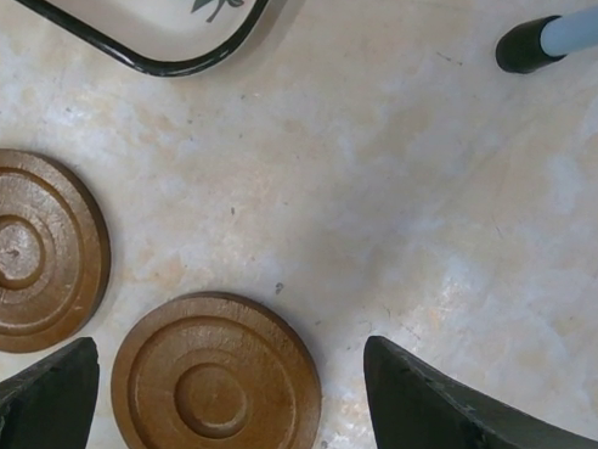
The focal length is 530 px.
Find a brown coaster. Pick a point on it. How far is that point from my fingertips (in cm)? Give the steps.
Where the fingertips would meet: pixel (230, 347), depth ≈ 14.9 cm
Brown coaster: pixel (17, 258), depth ≈ 28.5 cm
Forward = object depth − fingertip depth = 28.5 − 14.9 = 13.6 cm
Right of the fingertips ≈ -11.9 cm
Down from the fingertips ≈ -2.9 cm
Straight-line distance = √(forward² + right² + down²) = √(13.6² + (-11.9)² + (-2.9)²) = 18.3 cm
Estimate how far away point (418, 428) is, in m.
0.105
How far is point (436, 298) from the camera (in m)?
0.246
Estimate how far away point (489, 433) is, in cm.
8.1
